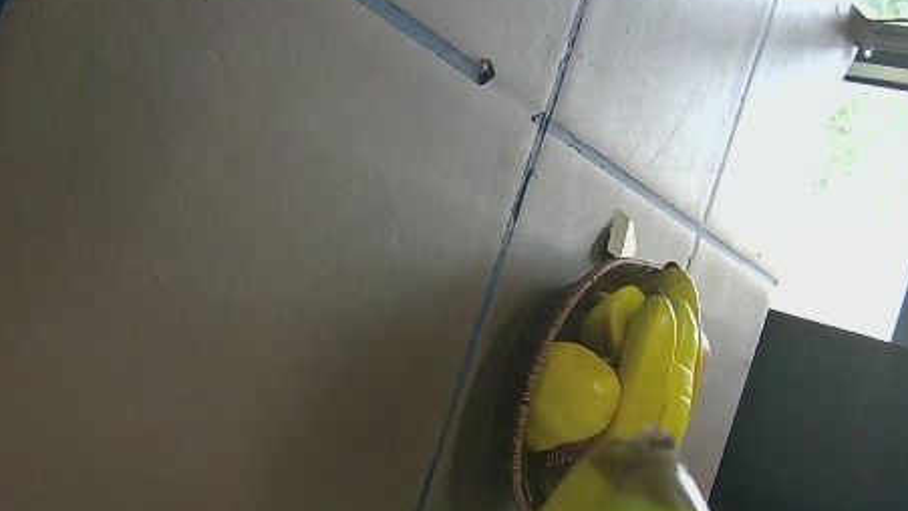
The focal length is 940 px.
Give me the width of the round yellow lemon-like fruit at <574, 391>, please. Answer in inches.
2.6 in
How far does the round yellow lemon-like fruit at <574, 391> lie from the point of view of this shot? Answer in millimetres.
668 mm
